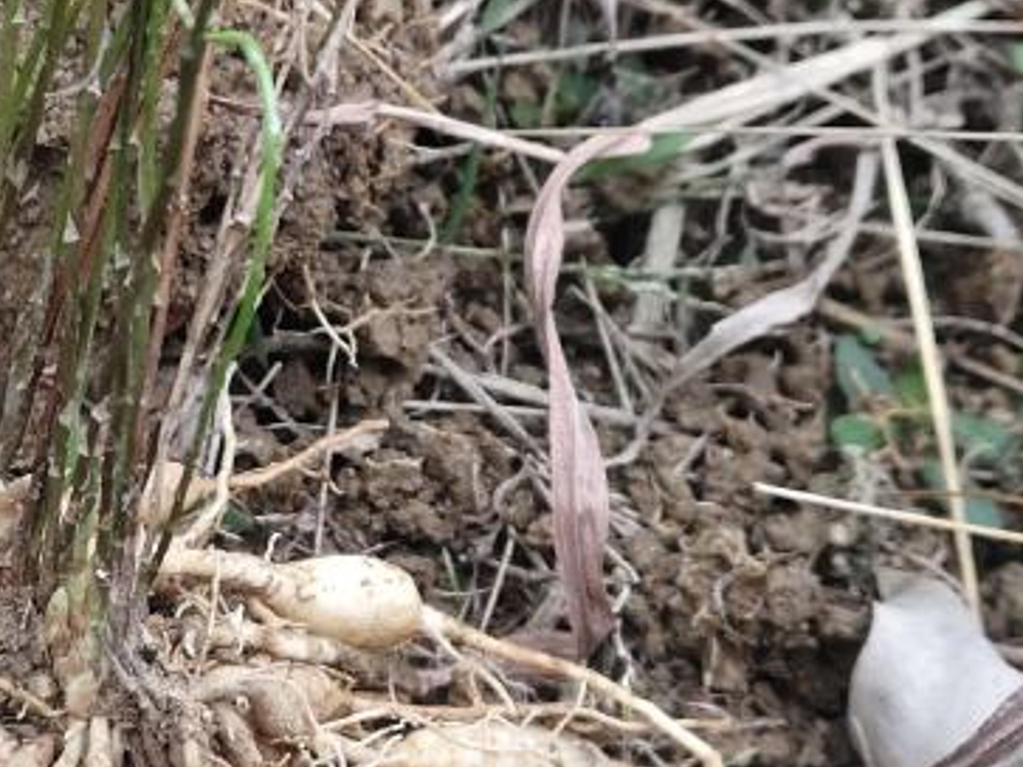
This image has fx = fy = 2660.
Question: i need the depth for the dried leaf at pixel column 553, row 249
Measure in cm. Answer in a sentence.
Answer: The depth is 46.0 cm.

